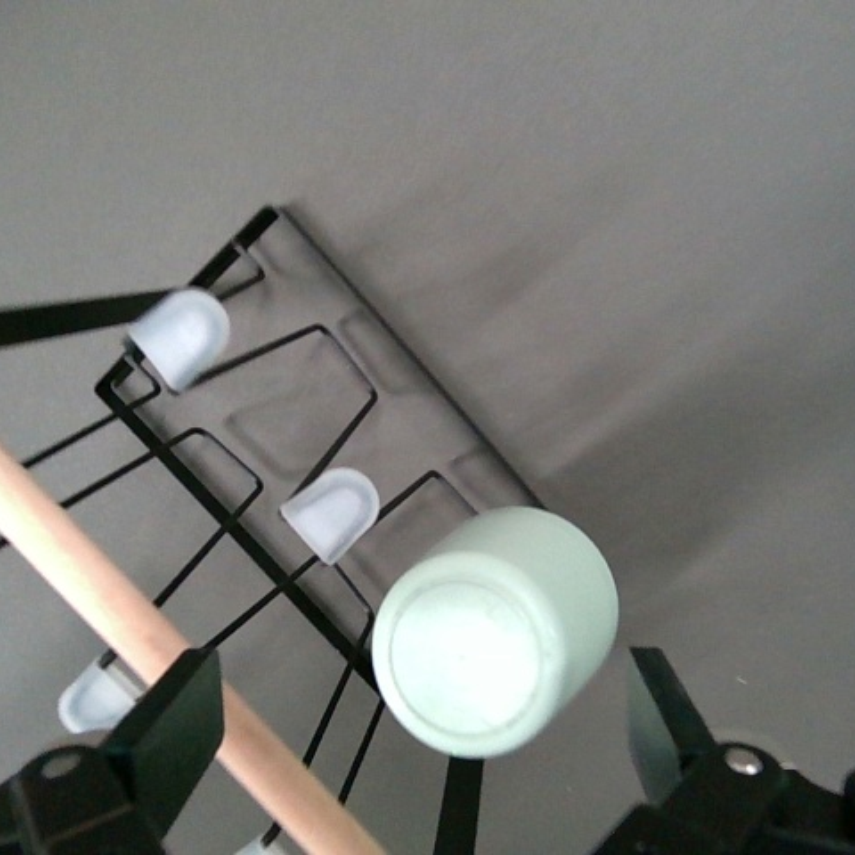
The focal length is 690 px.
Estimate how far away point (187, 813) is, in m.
0.401
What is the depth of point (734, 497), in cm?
33.2
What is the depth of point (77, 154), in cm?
32.2
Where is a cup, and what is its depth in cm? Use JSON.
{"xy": [496, 629], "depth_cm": 18.6}
